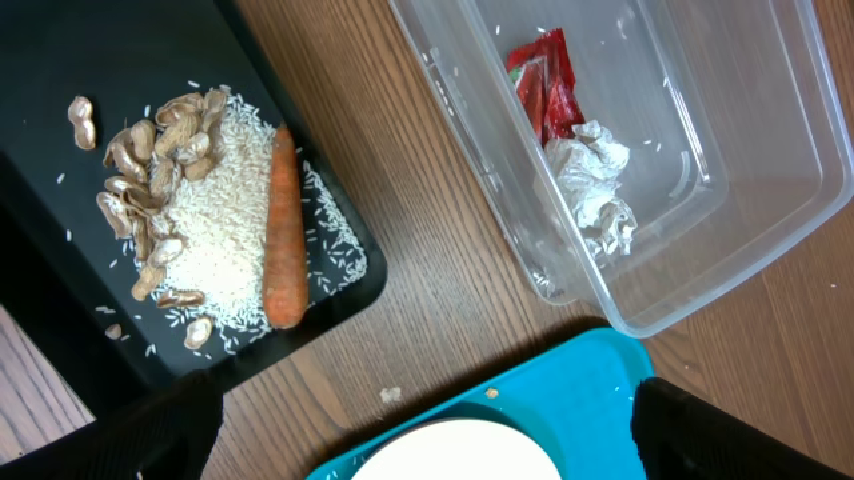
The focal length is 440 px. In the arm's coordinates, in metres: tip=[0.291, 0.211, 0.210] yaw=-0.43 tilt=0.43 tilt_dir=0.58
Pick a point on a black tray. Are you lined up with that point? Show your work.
Black tray: pixel (111, 51)
Spot straight below the gripper: (355, 261)
Gap right in the image ≈ -0.142 m
Gap up in the image ≈ 0.130 m
Image right, in the arm's axes = (cos(yaw), sin(yaw)) = (cos(-0.43), sin(-0.43)) = (0.909, -0.417)
Image up, in the arm's axes = (-sin(yaw), cos(yaw)) = (0.417, 0.909)
Move = gap right · image right + gap up · image up = -0.142 · (0.909, -0.417) + 0.130 · (0.417, 0.909) = (-0.075, 0.177) m
Goal = tip + move = (0.291, 0.211) + (-0.075, 0.177) = (0.216, 0.388) m
Length of the move = √((-0.075)² + 0.177²) = 0.192 m
Lined up (within 0.02 m)? 0.192 ≥ 0.02, so no
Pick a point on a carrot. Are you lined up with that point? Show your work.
Carrot: pixel (286, 271)
Spot straight below the gripper: (355, 261)
Gap right in the image ≈ -0.043 m
Gap up in the image ≈ -0.001 m
Image right, in the arm's axes = (cos(yaw), sin(yaw)) = (cos(-0.43), sin(-0.43)) = (0.909, -0.417)
Image up, in the arm's axes = (-sin(yaw), cos(yaw)) = (0.417, 0.909)
Move = gap right · image right + gap up · image up = -0.043 · (0.909, -0.417) + (-0.001) · (0.417, 0.909) = (-0.040, 0.017) m
Goal = tip + move = (0.291, 0.211) + (-0.040, 0.017) = (0.251, 0.228) m
Length of the move = √((-0.040)² + 0.017²) = 0.043 m
Lined up (within 0.02 m)? 0.043 ≥ 0.02, so no
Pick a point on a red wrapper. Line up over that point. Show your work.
Red wrapper: pixel (538, 60)
Spot straight below the gripper: (355, 261)
Gap right in the image ≈ 0.121 m
Gap up in the image ≈ 0.138 m
Image right, in the arm's axes = (cos(yaw), sin(yaw)) = (cos(-0.43), sin(-0.43)) = (0.909, -0.417)
Image up, in the arm's axes = (-sin(yaw), cos(yaw)) = (0.417, 0.909)
Move = gap right · image right + gap up · image up = 0.121 · (0.909, -0.417) + 0.138 · (0.417, 0.909) = (0.168, 0.075) m
Goal = tip + move = (0.291, 0.211) + (0.168, 0.075) = (0.459, 0.286) m
Length of the move = √(0.168² + 0.075²) = 0.184 m
Lined up already (within 0.02 m)? 0.184 ≥ 0.02, so no
